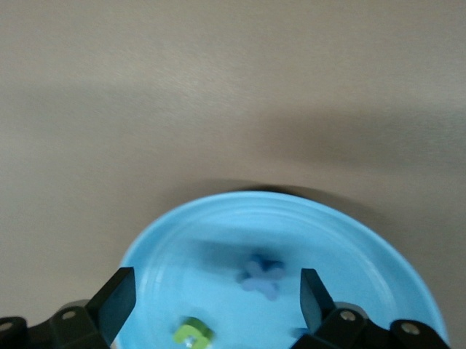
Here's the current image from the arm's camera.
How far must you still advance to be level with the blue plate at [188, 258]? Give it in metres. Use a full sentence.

Along the tool axis, the blue plate sits beyond the tool tip by 0.028 metres.

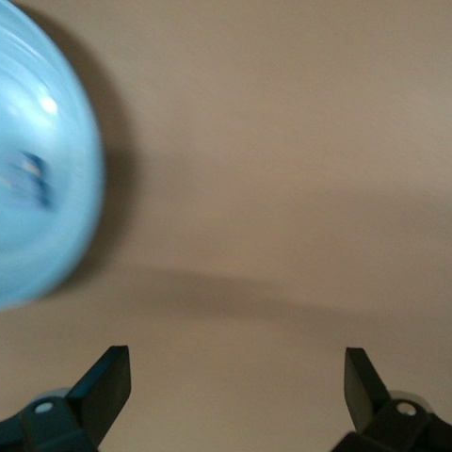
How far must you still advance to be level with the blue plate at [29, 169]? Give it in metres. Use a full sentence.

Along the tool axis, the blue plate sits beyond the tool tip by 0.083 metres.

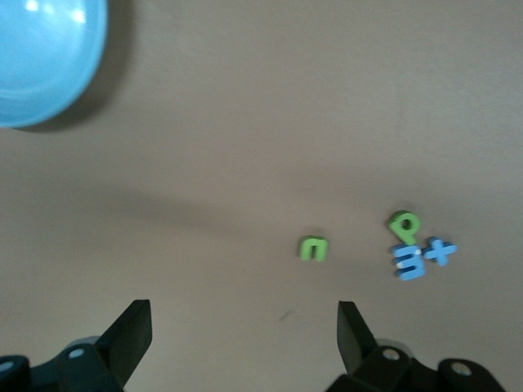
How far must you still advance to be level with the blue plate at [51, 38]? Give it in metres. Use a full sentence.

Along the tool axis, the blue plate sits beyond the tool tip by 0.115 metres.

